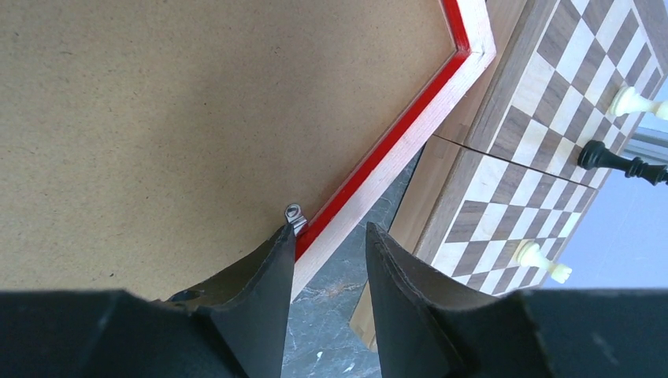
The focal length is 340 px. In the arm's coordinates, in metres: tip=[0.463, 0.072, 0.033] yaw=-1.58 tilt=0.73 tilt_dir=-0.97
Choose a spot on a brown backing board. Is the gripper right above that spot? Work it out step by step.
Brown backing board: at (198, 113)
Spot straight below the gripper: (320, 222)
Gap right in the image ≈ -0.043 m
Gap up in the image ≈ 0.056 m
Image right, in the arm's axes = (cos(yaw), sin(yaw)) = (cos(-1.58), sin(-1.58)) = (-0.009, -1.000)
Image up, in the arm's axes = (-sin(yaw), cos(yaw)) = (1.000, -0.009)
Move = gap right × image right + gap up × image up = -0.043 × (-0.009, -1.000) + 0.056 × (1.000, -0.009) = (0.056, 0.042) m
Goal = tip + move = (0.463, 0.072) + (0.056, 0.042) = (0.519, 0.114) m
Distance to move = √(0.056² + 0.042²) = 0.070 m
Lined up (within 0.02 m)? 0.070 ≥ 0.02, so no
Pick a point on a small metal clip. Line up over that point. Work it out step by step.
Small metal clip: at (295, 218)
Spot straight below the gripper: (320, 222)
Gap right in the image ≈ -0.010 m
Gap up in the image ≈ 0.003 m
Image right, in the arm's axes = (cos(yaw), sin(yaw)) = (cos(-1.58), sin(-1.58)) = (-0.009, -1.000)
Image up, in the arm's axes = (-sin(yaw), cos(yaw)) = (1.000, -0.009)
Move = gap right × image right + gap up × image up = -0.010 × (-0.009, -1.000) + 0.003 × (1.000, -0.009) = (0.003, 0.010) m
Goal = tip + move = (0.463, 0.072) + (0.003, 0.010) = (0.466, 0.082) m
Distance to move = √(0.003² + 0.010²) = 0.010 m
Lined up before moving (within 0.02 m)? 0.010 < 0.02, so yes
